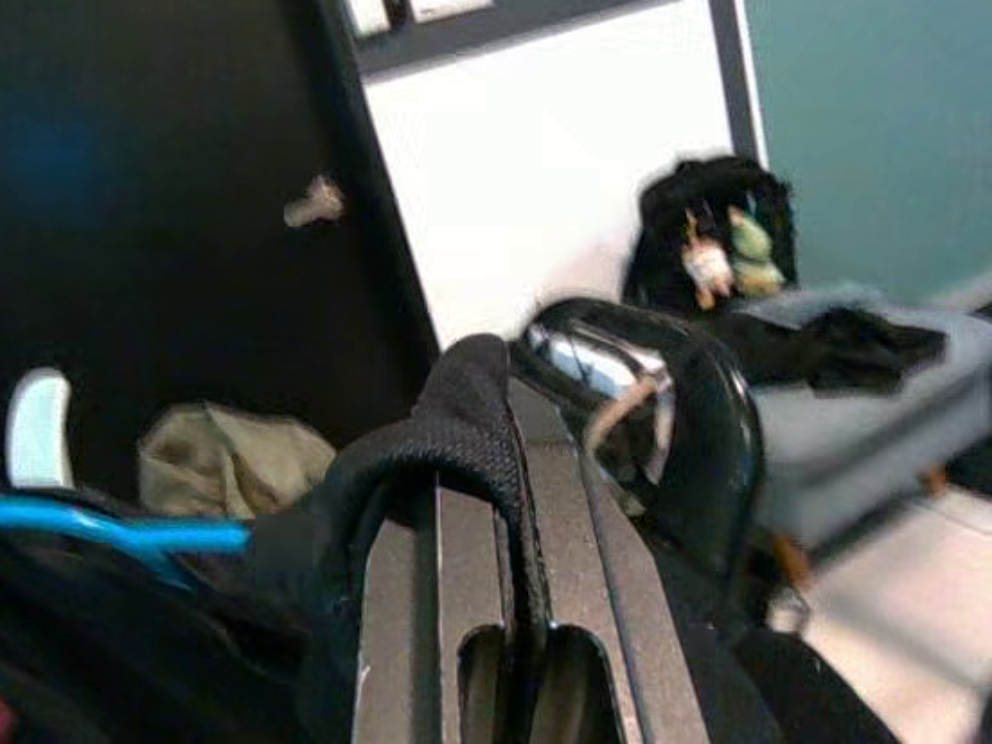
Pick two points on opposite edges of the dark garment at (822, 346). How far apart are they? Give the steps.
Physical size ≈ 11.7 cm
Opposite edges: (821, 390), (823, 313)
Apparent size = √((823 - 821)² + (390 - 313)²) = 77 px
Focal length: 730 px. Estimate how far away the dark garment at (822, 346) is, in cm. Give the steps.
Distance from the camera = focal length · physical size / apparent size = 730 · 11.7 / 77 = 110.9 cm
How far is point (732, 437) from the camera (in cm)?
57.0
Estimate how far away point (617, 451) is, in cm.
63.4
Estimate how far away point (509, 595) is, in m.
0.068
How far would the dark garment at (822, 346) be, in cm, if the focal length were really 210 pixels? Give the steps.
Distance from the camera = focal length · physical size / apparent size = 210 · 11.7 / 77 = 31.9 cm
